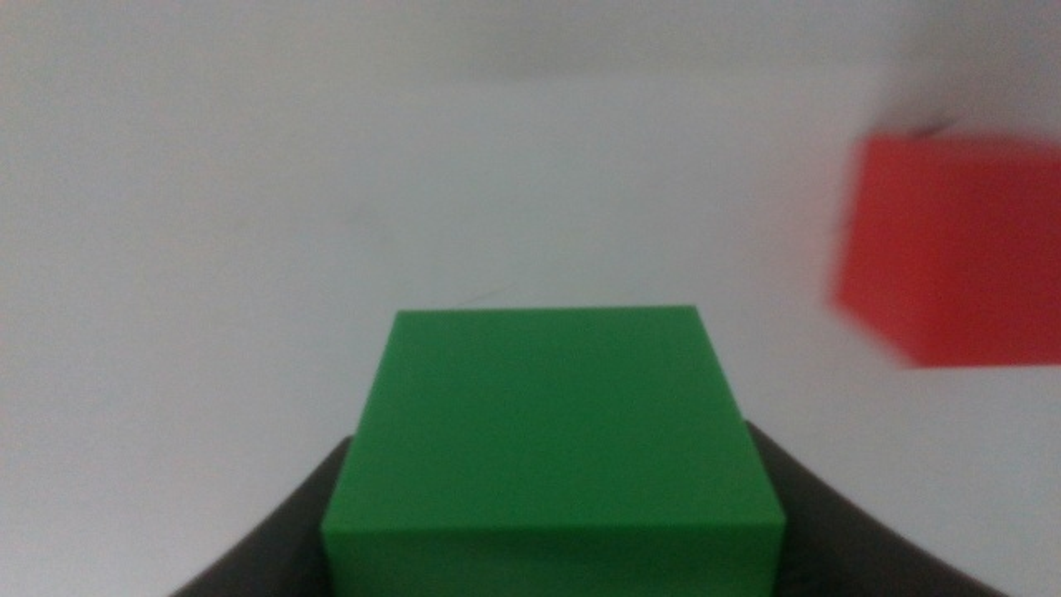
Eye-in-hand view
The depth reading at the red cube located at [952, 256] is 170 mm.
